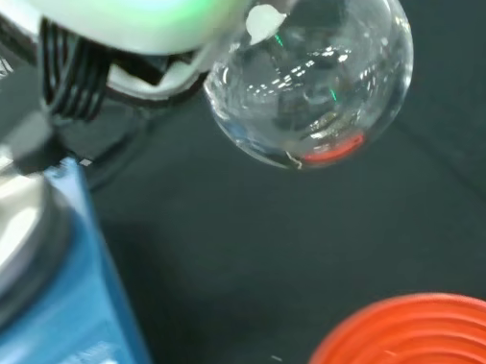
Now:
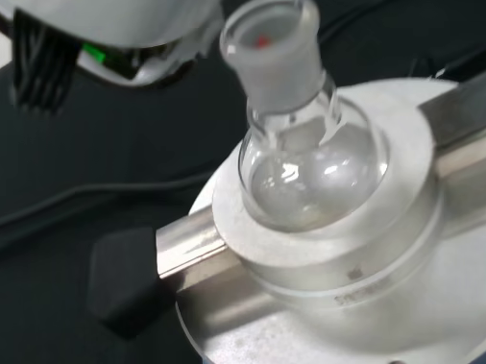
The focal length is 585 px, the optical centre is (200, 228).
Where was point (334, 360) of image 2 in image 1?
out of view
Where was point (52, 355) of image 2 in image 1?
out of view
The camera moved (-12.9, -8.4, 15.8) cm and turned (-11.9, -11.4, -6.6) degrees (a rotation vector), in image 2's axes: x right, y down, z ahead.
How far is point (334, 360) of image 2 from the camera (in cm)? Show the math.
Same point in image 1: out of view, so can't triangulate
Depth by eye ≈ 18.9 cm
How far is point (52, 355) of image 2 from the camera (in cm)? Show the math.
Same point in image 1: out of view, so can't triangulate
Depth by eye ≈ 39.2 cm
